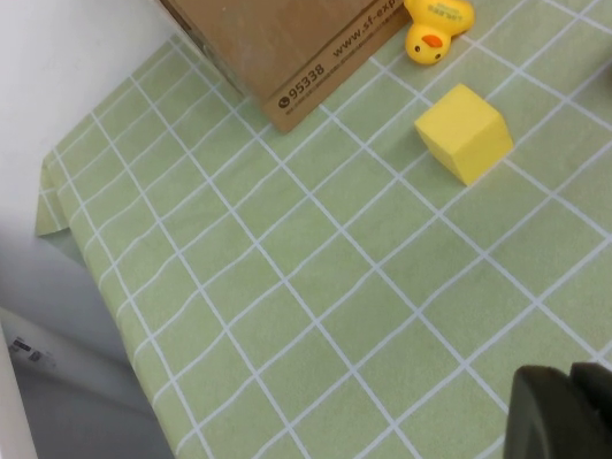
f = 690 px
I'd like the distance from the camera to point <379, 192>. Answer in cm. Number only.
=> 44.9
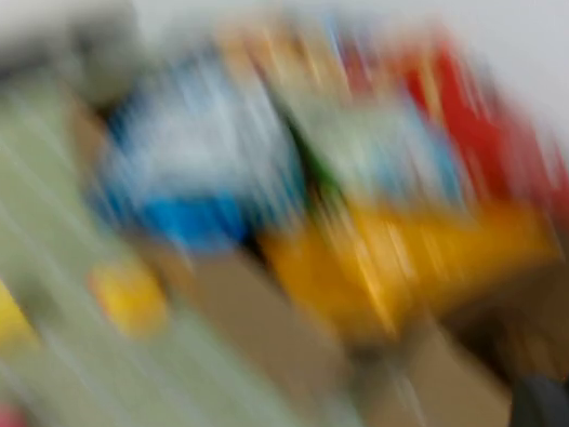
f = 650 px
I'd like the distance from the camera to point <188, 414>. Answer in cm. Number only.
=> 48.5
